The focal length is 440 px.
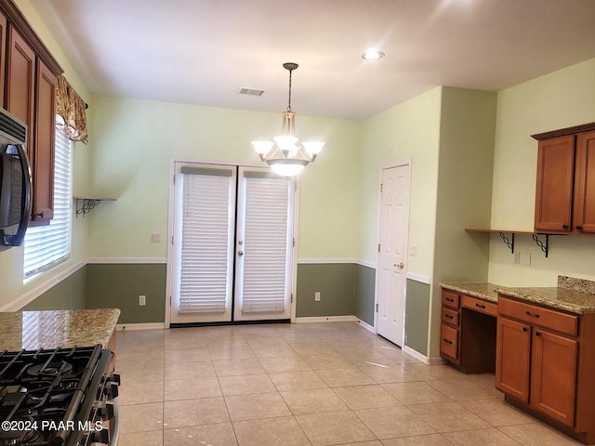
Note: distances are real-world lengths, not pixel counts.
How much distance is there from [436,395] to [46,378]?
122 inches

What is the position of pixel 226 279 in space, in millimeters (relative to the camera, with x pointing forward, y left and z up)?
(5652, 909, -719)

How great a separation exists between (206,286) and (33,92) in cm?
370

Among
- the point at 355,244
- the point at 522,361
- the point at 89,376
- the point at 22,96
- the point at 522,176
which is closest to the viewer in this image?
the point at 89,376

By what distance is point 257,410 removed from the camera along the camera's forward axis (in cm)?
327

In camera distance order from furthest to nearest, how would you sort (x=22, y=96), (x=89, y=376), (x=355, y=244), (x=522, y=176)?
(x=355, y=244)
(x=522, y=176)
(x=22, y=96)
(x=89, y=376)

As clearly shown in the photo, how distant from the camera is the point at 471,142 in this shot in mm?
4445

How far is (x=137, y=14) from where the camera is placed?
2928mm

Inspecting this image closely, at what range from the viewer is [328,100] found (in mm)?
5035

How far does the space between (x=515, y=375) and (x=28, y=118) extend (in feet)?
11.8

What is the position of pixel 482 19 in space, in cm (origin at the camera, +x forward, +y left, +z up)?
(283, -118, 130)

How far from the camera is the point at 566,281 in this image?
11.9ft

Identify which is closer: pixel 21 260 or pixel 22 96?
pixel 22 96

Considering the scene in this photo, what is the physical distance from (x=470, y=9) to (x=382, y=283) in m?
3.40

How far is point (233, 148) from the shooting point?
18.4ft

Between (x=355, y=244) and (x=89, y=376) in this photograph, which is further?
(x=355, y=244)

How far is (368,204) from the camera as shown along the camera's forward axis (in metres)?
5.83

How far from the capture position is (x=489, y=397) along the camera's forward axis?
3.66 m

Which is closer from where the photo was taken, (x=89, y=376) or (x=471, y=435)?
(x=89, y=376)

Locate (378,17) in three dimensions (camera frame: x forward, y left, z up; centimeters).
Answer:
(284, -52, 132)

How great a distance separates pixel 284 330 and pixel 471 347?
2279mm

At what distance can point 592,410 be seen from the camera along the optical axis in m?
2.90

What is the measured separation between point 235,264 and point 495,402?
332cm
